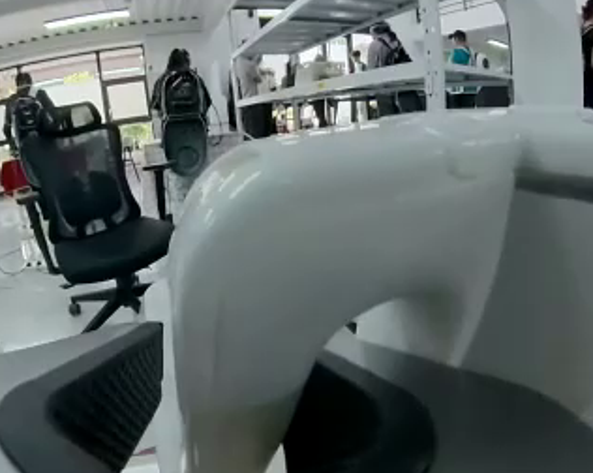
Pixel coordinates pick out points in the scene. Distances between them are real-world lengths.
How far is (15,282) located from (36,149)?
3.523ft

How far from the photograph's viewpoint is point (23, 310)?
1.137 metres

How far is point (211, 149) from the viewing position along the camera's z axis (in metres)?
2.074

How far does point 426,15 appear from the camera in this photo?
64.5cm

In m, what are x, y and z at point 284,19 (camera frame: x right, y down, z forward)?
(-0.005, -1.128, 1.247)

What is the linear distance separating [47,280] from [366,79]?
6.933ft

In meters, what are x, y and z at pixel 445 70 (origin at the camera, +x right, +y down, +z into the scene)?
(0.452, -0.446, 0.722)

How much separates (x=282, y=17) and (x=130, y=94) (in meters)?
3.576

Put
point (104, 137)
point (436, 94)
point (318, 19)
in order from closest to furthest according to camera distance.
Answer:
1. point (436, 94)
2. point (104, 137)
3. point (318, 19)

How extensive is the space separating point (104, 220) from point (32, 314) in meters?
0.709

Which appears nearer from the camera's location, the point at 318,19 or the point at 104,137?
the point at 104,137

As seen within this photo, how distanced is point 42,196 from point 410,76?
1600 mm

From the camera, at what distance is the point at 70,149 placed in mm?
1069

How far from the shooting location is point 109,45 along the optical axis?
3083mm

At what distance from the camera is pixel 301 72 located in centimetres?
166.7

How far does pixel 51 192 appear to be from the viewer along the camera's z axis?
100.8 centimetres

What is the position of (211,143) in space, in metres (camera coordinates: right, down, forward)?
(-0.650, -0.723, 2.059)

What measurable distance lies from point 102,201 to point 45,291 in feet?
2.540

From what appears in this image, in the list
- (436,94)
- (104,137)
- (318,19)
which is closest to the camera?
(436,94)

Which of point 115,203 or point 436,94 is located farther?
point 115,203

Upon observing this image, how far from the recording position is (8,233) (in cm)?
199.2

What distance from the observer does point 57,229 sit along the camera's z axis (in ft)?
3.398
